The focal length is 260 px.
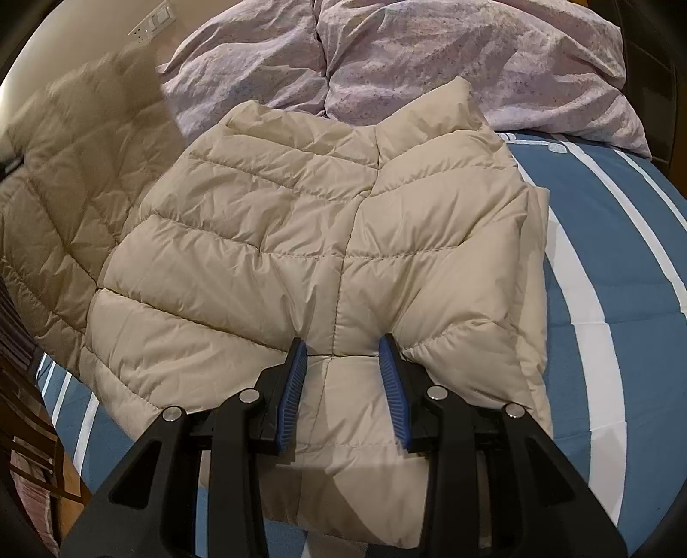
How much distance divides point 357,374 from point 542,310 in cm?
8.7

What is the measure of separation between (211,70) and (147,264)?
44.2cm

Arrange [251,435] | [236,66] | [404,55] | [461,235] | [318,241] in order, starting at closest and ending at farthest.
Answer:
[251,435] → [461,235] → [318,241] → [404,55] → [236,66]

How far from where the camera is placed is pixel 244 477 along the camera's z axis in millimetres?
44

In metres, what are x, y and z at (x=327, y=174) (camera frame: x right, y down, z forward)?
(-0.010, -0.067, 0.162)

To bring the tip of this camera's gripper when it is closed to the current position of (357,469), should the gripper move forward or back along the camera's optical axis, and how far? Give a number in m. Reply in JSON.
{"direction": "back", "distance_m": 0.054}

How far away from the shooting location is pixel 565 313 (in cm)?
11.0

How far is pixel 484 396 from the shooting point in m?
0.074

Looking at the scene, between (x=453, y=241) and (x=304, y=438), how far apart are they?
0.102 m

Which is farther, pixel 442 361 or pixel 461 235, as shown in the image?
pixel 461 235

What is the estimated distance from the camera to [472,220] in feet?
0.344

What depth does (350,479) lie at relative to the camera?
0.073 meters

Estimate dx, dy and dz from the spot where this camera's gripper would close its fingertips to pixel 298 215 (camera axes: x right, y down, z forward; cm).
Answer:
(-2.6, -7.1, 1.5)

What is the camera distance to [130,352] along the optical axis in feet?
0.319

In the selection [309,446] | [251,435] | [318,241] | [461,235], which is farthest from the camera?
[318,241]

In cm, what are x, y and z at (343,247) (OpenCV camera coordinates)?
(0.0, -1.5, 13.4)

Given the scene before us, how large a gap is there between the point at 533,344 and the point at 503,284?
0.099 feet

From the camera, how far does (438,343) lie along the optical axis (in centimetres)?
8.8

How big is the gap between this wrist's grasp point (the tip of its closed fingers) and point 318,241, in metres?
0.057

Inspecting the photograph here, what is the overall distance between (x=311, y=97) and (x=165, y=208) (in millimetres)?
357

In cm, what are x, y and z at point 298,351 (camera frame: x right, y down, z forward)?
(-1.8, 3.0, 10.5)

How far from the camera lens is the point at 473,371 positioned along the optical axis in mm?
78

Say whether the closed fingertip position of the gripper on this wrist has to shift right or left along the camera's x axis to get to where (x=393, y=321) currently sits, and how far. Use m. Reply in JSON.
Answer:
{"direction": "right", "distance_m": 0.021}

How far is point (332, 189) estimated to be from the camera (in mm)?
156

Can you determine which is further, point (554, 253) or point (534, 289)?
point (554, 253)

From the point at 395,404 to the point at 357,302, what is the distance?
0.168 feet

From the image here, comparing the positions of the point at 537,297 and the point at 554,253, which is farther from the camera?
the point at 554,253
